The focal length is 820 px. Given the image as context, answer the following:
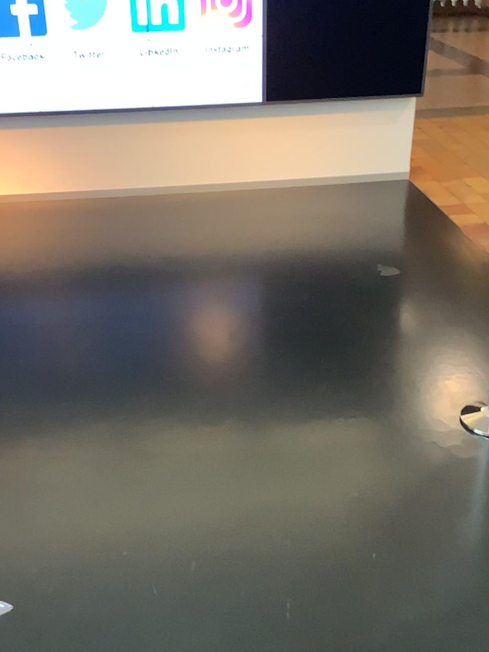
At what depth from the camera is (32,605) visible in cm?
335

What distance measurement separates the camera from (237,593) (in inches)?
135

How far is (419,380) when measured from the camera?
4.92m

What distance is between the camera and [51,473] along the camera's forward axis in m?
4.14

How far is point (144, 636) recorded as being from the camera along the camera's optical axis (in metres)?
3.23

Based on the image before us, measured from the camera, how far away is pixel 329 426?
451 centimetres

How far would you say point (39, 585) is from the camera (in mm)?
3454

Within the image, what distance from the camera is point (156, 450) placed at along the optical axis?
14.2ft

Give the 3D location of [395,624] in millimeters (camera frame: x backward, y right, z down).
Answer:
(-3283, 605, 1193)

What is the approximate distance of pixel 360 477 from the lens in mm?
4122

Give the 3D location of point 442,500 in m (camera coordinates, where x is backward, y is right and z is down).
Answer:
(-3.96, 0.95, 0.84)

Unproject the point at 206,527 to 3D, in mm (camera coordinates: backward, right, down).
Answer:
(-3787, -177, 933)
